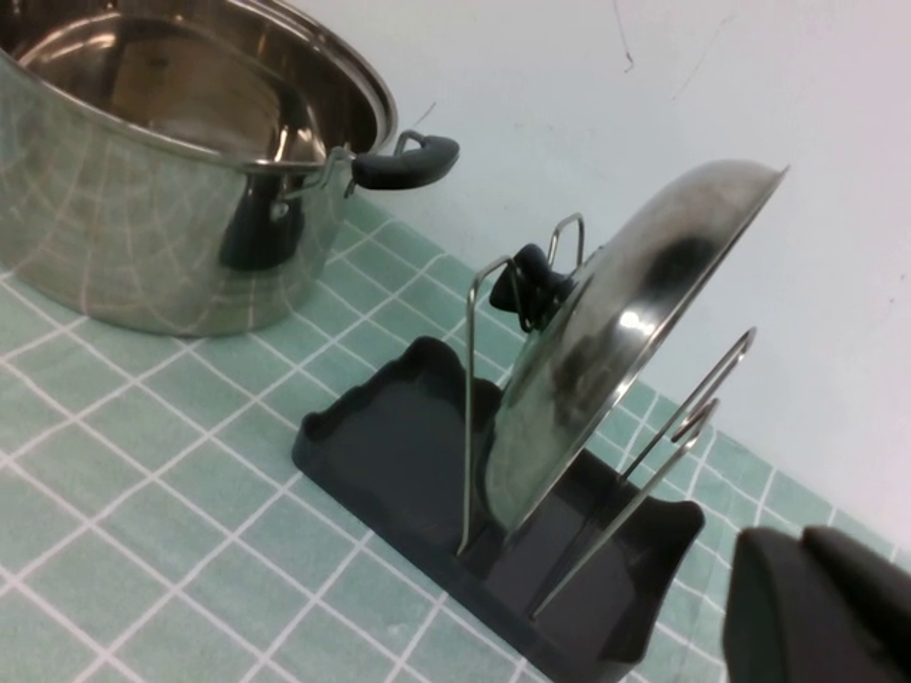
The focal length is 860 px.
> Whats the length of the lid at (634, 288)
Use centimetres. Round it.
17 centimetres
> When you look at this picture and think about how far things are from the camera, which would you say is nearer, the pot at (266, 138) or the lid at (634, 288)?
the lid
